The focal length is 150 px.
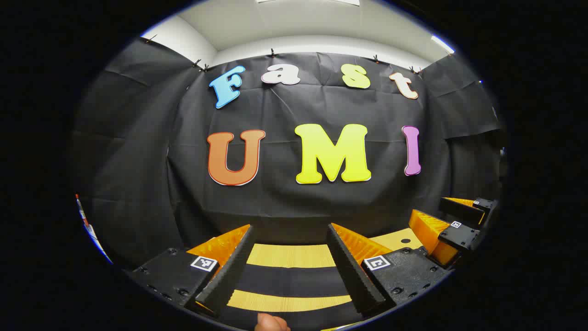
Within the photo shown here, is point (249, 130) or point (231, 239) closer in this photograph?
point (231, 239)

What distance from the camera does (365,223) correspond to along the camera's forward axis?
1.870 ft

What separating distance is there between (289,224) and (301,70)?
0.907 meters

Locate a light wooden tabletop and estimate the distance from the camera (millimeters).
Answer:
(289, 255), 525 millimeters

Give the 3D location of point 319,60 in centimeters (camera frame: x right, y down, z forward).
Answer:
(17.1, -76.3, 67.7)

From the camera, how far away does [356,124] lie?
0.606 meters

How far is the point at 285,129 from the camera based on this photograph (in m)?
0.617

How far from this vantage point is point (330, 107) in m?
0.626

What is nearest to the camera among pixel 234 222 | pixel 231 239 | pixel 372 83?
pixel 231 239

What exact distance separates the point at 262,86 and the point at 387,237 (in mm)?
1048

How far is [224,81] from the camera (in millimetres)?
684

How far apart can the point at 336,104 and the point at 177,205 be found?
3.205 ft

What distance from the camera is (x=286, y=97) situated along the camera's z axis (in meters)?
0.631

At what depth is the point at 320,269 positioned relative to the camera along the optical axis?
0.396 metres

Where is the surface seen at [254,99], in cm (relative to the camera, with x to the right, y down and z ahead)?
(-19.0, -39.4, 64.7)

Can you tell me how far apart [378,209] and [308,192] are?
34.6cm

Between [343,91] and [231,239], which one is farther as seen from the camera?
[343,91]

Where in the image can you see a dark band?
(289, 280)

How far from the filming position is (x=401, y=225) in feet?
1.786
